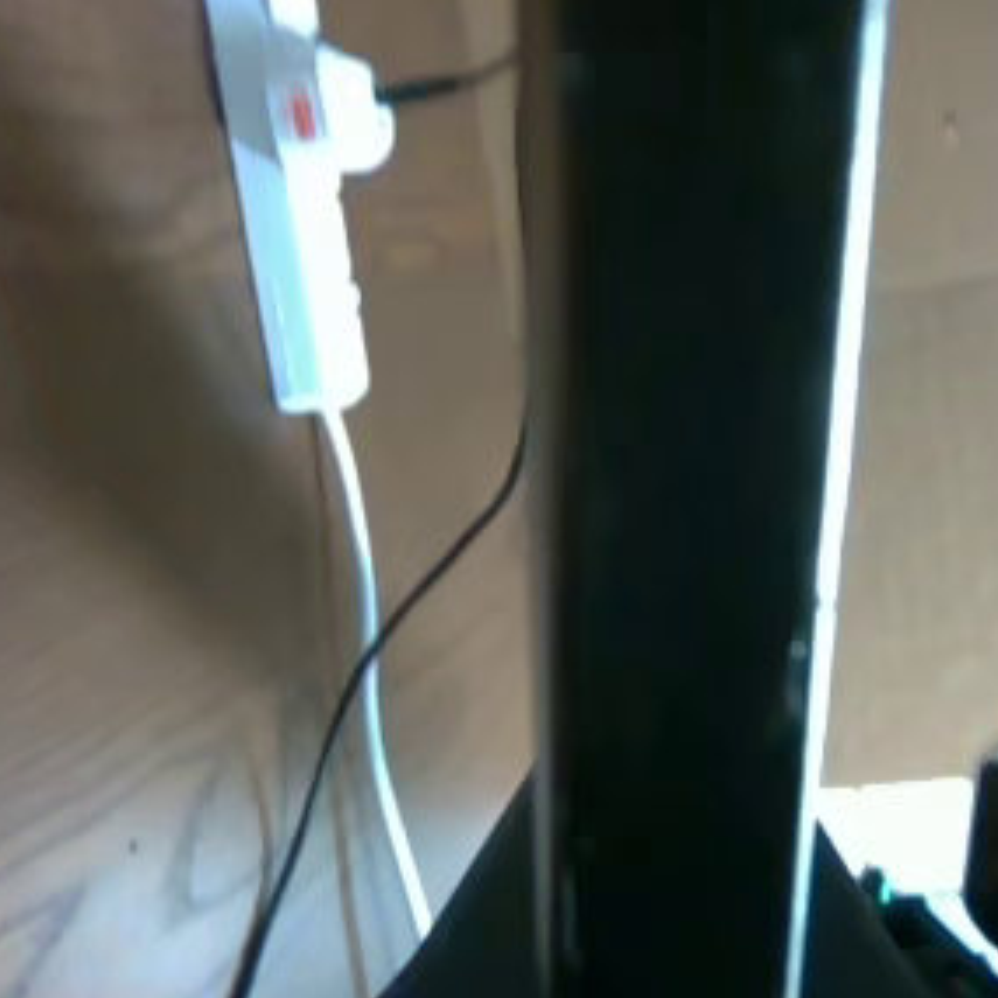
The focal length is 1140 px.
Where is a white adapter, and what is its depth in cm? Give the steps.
Location: (295, 89)
Edges: (237, 177), (389, 149)
Size in the image = √((389 - 237)² + (177 - 149)²) = 155 px
Physical size ≈ 6.7 cm
Depth = focal length · physical size / size in the image = 1140 · 6.7 / 155 = 49.3 cm
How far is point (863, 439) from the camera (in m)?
0.945
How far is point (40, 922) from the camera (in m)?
0.319
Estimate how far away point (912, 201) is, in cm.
90.6
